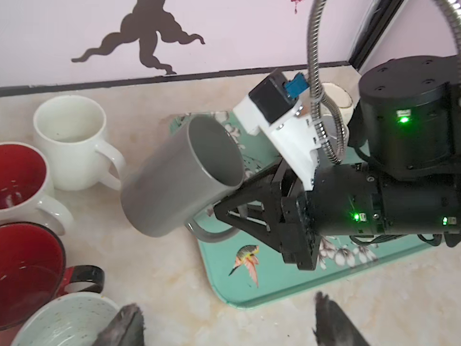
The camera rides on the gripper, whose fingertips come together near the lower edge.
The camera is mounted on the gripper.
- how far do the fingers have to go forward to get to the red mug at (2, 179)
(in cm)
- The forward offset of the red mug at (2, 179) from the gripper's fingertips along the approach axis is 24.5 centimetres.
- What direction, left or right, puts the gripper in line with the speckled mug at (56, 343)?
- Relative to my fingers, the speckled mug at (56, 343) is on my left.
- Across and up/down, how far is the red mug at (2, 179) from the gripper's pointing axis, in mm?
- In the tool frame, pointing the fingers straight at the red mug at (2, 179) calls for a shift of 254 millimetres to the left and 111 millimetres down.
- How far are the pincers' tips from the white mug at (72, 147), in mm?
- The Euclidean distance from the gripper fingertips to the white mug at (72, 147) is 325 millimetres.
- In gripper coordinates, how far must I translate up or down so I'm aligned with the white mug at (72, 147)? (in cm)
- The TCP, moving up or down in the gripper's own frame to center on the white mug at (72, 147), needs to go 8.0 centimetres down.
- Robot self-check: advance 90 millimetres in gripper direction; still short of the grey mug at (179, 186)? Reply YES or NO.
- YES
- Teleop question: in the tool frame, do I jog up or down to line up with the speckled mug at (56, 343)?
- To aim directly at the speckled mug at (56, 343), the end effector must shift, in its own frame, down.
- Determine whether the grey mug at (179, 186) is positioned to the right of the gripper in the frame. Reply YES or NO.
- NO
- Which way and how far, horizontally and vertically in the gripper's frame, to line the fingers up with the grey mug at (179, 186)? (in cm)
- Aligning the claw with the grey mug at (179, 186) in the tool frame takes 4.1 centimetres to the left and 7.4 centimetres down.
